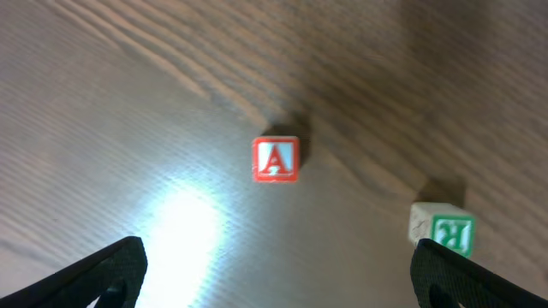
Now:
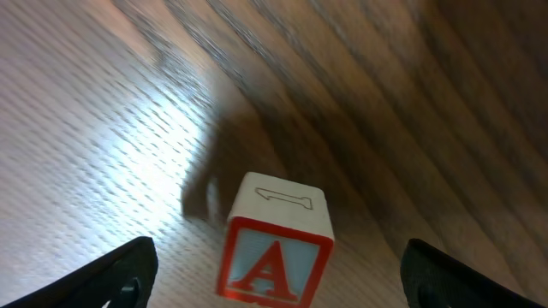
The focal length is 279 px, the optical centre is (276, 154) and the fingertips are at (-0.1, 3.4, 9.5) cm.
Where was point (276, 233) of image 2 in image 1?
[273, 141]
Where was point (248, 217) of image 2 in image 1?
[261, 138]
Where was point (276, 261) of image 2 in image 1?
[276, 155]
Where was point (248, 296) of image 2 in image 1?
[269, 177]
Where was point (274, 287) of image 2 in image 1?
[279, 169]
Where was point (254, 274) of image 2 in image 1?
[269, 164]
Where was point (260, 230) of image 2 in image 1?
[267, 141]
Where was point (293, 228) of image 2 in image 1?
[279, 136]
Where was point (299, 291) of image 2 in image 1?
[290, 168]
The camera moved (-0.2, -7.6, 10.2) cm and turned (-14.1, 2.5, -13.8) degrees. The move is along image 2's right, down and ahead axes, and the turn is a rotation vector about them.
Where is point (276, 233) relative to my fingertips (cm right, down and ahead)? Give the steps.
Match in image 1: (273, 141)
Lens distortion: small
Corrected for the turn = (273, 141) rotated by (14.1, -2.5, 13.8) degrees = (272, 69)
Shift in y = 69 - 233 = -164 px
Pixels from centre = 69 - 154 = -85 px
Depth = (focal length * move down - pixels from centre * move ahead) / shift = (279 * (-7.6) - (-85) * 10.2) / (-164) = (-2120.4 - (-867)) / (-164) = -1253.4 / (-164) = 7.6 cm
Right of the camera = (x - centre x) * depth / focal length = (276 - 276) * 7.6 / 279 = 0.0 cm
Down from the camera = (y - centre y) * depth / focal length = (233 - 154) * 7.6 / 279 = 2.2 cm
From the fingertips = (right, down, depth) - fingertips = (0.0, 2.2, 7.6) - (-0.1, 3.4, 9.5) = (0.1, -1.2, -1.9) cm
If I closed now, would that point be between the fingertips? no
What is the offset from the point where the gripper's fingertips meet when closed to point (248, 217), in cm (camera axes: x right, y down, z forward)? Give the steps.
Match in image 1: (261, 138)
Lens distortion: small
Corrected for the turn = (261, 138) rotated by (14.1, -2.5, 13.8) degrees = (261, 62)
Shift in y = 62 - 217 = -155 px
Pixels from centre = 62 - 154 = -92 px
Depth = (focal length * move down - pixels from centre * move ahead) / shift = (279 * (-7.6) - (-92) * 10.2) / (-155) = (-2120.4 - (-938.4)) / (-155) = -1182 / (-155) = 7.6 cm
Right of the camera = (x - centre x) * depth / focal length = (248 - 276) * 7.6 / 279 = -0.8 cm
Down from the camera = (y - centre y) * depth / focal length = (217 - 154) * 7.6 / 279 = 1.7 cm
From the fingertips = (right, down, depth) - fingertips = (-0.8, 1.7, 7.6) - (-0.1, 3.4, 9.5) = (-0.7, -1.7, -1.9) cm
If I closed now, would that point be between the fingertips? no
